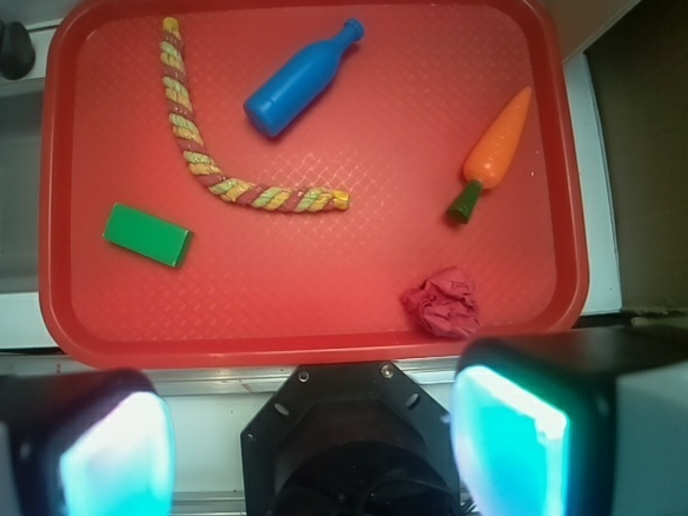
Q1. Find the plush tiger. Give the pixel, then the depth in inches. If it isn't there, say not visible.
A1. not visible

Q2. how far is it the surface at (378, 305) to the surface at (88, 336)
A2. 8.5 inches

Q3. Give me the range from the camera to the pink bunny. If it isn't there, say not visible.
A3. not visible

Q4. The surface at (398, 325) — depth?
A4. 11.5 inches

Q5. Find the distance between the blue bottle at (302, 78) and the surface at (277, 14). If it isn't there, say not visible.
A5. 3.2 inches

